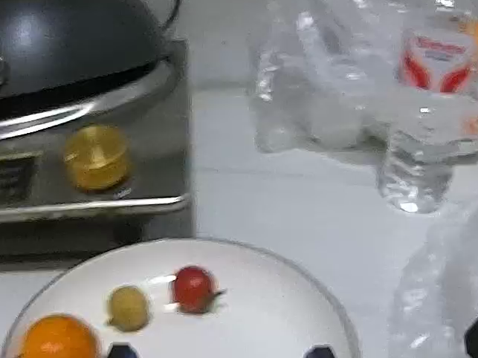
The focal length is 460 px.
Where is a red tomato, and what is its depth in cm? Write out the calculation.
Location: (195, 288)
Endpoints: (195, 266), (195, 314)
Span in the image = 314 - 266 = 48 px
Actual span ~ 2.8 cm
Distance = focal length * actual span / span in the image = 460 * 2.8 / 48 = 26.8 cm
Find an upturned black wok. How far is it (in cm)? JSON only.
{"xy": [42, 33], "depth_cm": 35.2}
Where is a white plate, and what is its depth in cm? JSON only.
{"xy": [258, 353], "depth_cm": 24.3}
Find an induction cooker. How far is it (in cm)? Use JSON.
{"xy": [102, 182], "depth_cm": 26.3}
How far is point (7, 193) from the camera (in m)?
0.271
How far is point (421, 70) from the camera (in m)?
0.303
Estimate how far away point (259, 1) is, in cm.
58.8
